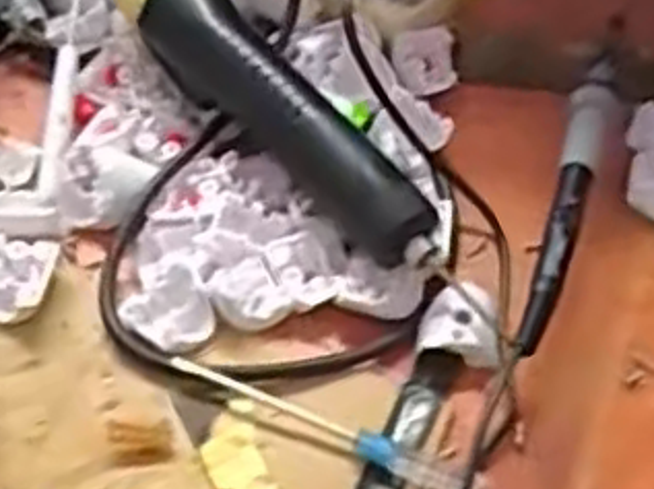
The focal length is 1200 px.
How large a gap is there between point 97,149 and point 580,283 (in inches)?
8.51

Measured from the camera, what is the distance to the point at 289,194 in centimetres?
51.7

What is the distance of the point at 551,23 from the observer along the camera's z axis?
2.029 feet

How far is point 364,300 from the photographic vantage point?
48.9 cm

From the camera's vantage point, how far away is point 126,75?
22.47 inches

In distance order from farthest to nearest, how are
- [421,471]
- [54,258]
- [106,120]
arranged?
[106,120] → [54,258] → [421,471]

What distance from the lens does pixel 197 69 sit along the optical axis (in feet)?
1.792

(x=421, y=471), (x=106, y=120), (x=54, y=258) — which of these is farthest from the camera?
(x=106, y=120)

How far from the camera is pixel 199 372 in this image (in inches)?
18.51

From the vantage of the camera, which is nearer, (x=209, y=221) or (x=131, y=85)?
(x=209, y=221)

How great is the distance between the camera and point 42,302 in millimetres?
499

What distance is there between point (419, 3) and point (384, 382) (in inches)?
7.95

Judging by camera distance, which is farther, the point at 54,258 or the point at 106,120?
the point at 106,120

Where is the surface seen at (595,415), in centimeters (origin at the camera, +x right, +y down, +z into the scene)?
(10.3, 6.6, 46.3)

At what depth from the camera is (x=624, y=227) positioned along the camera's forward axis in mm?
518

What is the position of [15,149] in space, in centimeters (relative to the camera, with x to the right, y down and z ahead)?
(-13.7, -4.2, 54.5)

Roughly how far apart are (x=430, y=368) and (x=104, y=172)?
165 mm

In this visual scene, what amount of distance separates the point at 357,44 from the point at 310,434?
0.599 feet

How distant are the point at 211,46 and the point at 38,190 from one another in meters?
0.097

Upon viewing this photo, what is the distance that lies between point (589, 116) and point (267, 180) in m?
0.144

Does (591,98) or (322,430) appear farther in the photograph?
(591,98)

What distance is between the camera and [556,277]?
472mm

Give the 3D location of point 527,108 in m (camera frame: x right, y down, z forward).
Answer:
(0.097, -0.066, 0.578)
